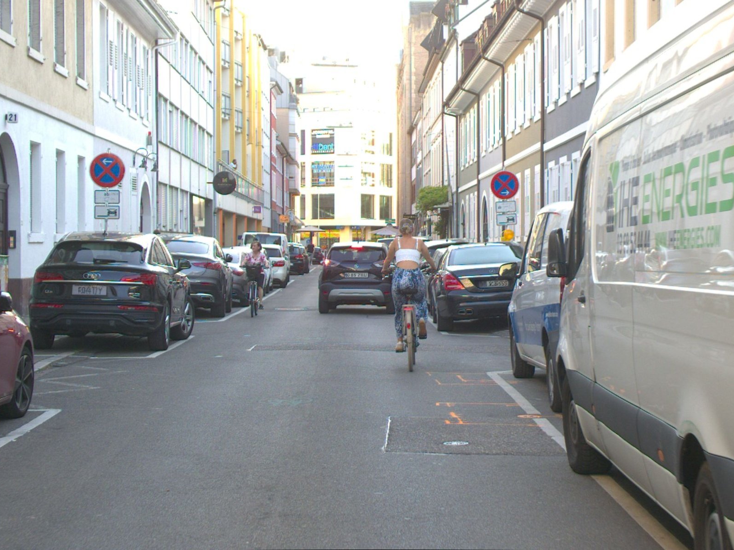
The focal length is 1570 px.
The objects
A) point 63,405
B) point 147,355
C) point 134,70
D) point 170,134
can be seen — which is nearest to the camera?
point 63,405

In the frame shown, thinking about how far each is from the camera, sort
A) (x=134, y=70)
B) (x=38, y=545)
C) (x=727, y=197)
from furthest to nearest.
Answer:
(x=134, y=70) > (x=38, y=545) > (x=727, y=197)

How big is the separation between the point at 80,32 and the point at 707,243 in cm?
2971

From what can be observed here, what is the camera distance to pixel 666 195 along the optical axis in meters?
6.81

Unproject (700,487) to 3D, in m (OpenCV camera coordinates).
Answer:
(1.33, 0.85, 6.29)

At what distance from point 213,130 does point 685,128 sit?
2336 inches

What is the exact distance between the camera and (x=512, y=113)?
2232 inches

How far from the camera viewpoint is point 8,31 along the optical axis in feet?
89.7

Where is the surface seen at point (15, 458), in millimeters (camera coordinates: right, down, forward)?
(-2489, 1287, 11136)

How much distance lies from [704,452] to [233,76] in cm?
7059

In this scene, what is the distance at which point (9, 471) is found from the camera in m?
10.5

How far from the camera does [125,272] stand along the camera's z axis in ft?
69.2

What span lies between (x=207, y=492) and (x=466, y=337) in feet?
54.7

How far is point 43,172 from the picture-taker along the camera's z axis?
1199 inches

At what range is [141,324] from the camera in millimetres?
21032

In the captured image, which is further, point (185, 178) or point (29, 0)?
point (185, 178)

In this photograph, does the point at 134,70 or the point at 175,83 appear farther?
the point at 175,83

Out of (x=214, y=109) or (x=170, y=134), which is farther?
(x=214, y=109)

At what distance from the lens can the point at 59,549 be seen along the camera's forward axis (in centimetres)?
782

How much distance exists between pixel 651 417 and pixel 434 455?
13.2 feet

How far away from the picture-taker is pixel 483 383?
1690 centimetres

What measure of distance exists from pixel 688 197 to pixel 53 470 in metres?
5.68

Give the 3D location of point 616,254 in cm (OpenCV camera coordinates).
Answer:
(132, -11, 828)
